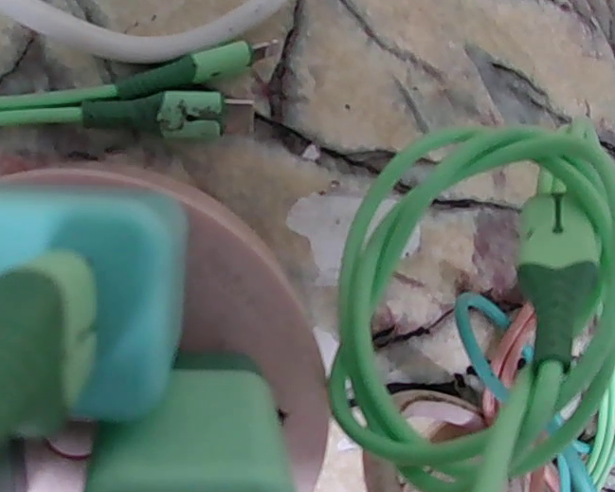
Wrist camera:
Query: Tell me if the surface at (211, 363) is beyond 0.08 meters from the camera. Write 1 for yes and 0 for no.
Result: 1
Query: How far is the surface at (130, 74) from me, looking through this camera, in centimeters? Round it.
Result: about 14 centimeters
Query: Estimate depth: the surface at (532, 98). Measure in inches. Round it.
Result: about 7 inches
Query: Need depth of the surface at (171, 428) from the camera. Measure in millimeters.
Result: about 79 millimeters
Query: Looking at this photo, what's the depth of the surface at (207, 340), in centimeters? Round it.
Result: about 11 centimeters
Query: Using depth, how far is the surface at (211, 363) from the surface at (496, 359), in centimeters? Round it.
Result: about 10 centimeters
